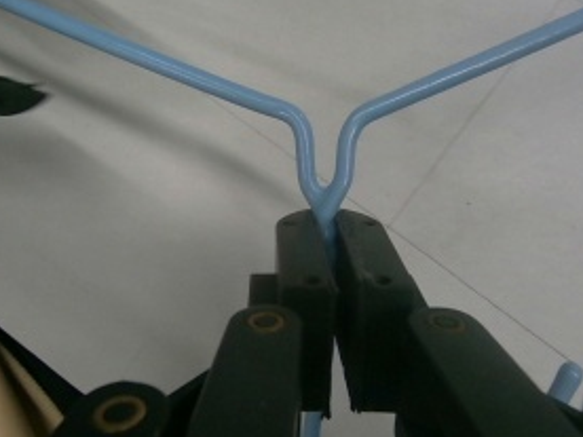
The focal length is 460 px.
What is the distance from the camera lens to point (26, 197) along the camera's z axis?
0.158 meters

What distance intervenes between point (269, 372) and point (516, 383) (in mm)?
31

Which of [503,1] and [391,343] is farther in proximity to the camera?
[503,1]

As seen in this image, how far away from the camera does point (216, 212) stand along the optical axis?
15.3 centimetres

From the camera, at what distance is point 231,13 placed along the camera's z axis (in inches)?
6.02

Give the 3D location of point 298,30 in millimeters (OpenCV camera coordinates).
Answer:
(2, -62, 151)

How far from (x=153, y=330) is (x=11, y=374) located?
119 mm

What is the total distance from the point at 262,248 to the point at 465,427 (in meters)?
0.106

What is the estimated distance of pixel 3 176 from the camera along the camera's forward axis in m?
0.159

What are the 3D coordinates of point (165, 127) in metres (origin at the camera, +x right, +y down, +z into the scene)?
(-0.042, -0.031, 0.155)

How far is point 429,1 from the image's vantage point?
0.486 feet

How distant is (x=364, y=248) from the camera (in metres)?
0.084

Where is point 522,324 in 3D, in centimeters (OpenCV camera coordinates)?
(7.3, 3.3, 14.5)

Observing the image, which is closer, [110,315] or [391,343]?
[391,343]

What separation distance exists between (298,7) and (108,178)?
0.281ft

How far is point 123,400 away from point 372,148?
114mm

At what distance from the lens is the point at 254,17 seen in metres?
0.152

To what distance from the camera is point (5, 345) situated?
21.9 cm

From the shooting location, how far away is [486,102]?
5.78 inches

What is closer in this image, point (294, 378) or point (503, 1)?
point (294, 378)
